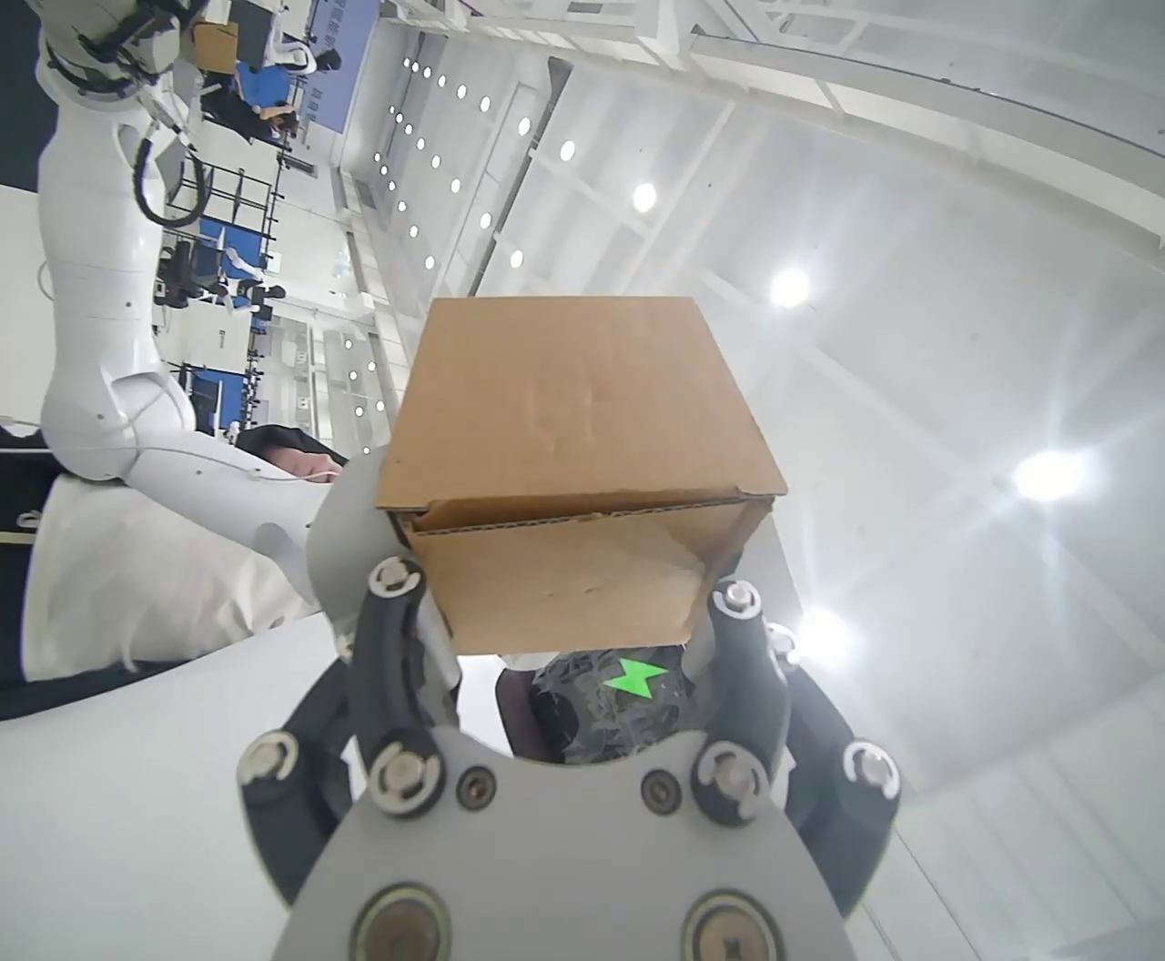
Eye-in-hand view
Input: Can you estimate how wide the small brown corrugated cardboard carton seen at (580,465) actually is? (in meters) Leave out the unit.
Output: 0.080
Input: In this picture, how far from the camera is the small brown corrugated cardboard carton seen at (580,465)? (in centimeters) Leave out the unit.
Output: 8.7
